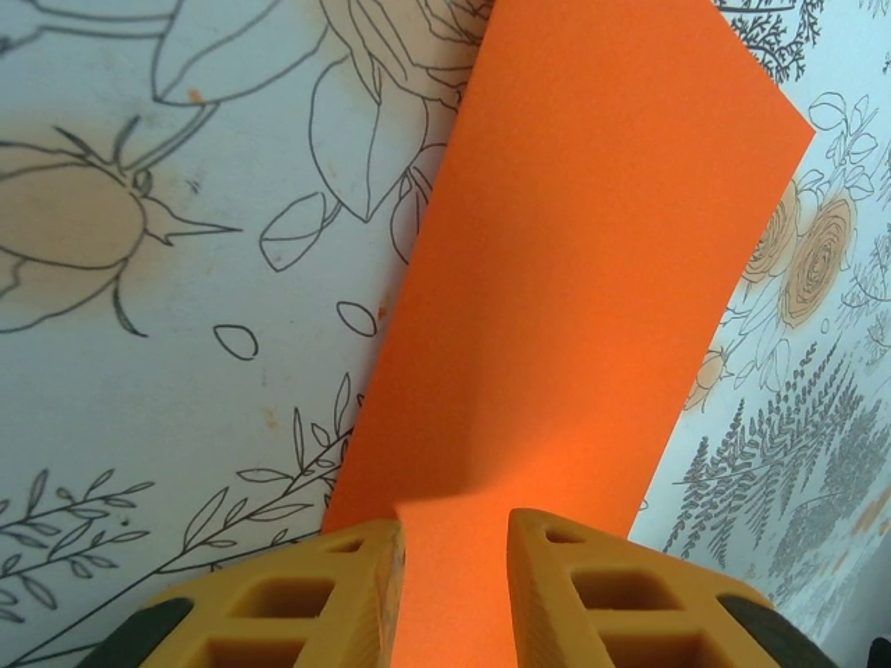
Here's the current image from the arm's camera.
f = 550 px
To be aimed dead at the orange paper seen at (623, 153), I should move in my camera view up.
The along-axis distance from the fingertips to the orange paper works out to 2.5cm.
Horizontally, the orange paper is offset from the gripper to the right.
